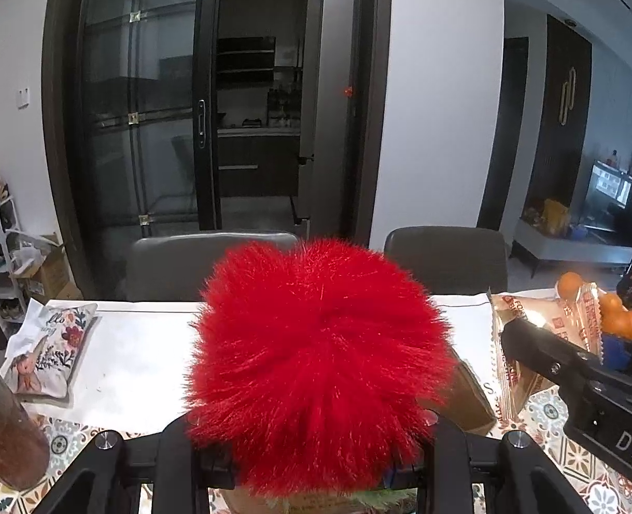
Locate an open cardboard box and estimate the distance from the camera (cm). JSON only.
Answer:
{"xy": [468, 399], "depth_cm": 25.1}

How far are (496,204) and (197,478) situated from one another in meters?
3.300

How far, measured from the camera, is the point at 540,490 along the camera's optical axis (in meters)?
0.046

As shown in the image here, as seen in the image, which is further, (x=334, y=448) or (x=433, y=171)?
(x=433, y=171)

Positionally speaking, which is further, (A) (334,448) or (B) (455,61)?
(B) (455,61)

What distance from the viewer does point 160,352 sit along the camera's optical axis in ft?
1.489

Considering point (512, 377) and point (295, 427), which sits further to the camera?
point (512, 377)

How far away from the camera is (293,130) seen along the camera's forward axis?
3.038 meters

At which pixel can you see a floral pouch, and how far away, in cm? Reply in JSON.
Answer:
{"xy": [47, 347], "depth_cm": 34.9}

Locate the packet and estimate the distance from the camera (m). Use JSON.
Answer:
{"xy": [538, 310], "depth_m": 0.126}

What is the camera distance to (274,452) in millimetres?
63

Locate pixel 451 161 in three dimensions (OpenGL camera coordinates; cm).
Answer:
(62.9, 45.3, -134.4)

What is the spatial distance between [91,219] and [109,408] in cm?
141.3

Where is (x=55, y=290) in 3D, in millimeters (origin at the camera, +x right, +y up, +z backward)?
(-1321, -143, -1216)

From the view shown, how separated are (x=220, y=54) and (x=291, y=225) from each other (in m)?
1.971

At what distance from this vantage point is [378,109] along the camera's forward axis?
1.207m

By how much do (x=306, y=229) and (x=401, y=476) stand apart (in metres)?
1.650

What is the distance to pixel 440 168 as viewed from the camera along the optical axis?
1.357m

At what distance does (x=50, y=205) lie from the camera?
3.793 feet

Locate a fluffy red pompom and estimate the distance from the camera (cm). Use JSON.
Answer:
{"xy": [317, 361], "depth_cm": 6.9}

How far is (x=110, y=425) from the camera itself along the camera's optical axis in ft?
1.040
